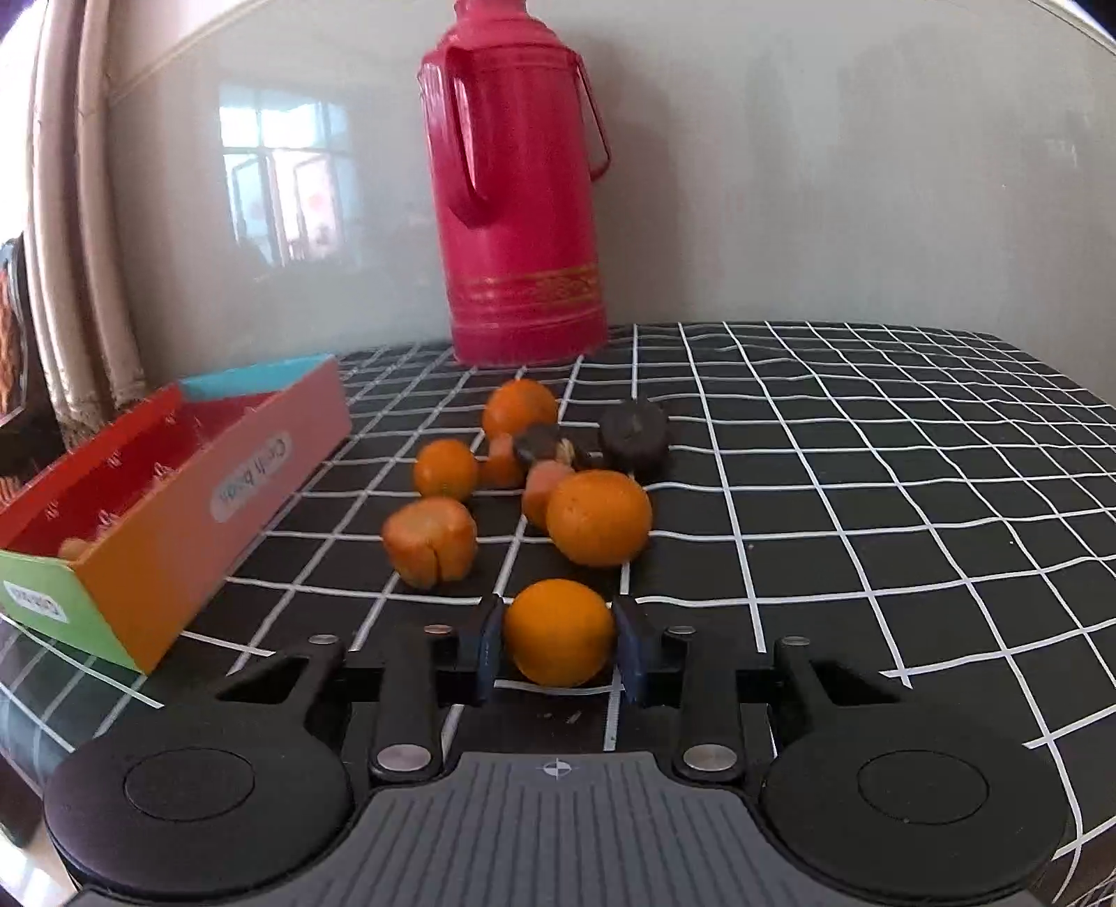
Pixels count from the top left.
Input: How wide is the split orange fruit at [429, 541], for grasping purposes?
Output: ~35 millimetres.
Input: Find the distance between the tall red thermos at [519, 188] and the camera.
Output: ~362 millimetres.
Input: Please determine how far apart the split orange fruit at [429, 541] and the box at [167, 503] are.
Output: ~115 millimetres.
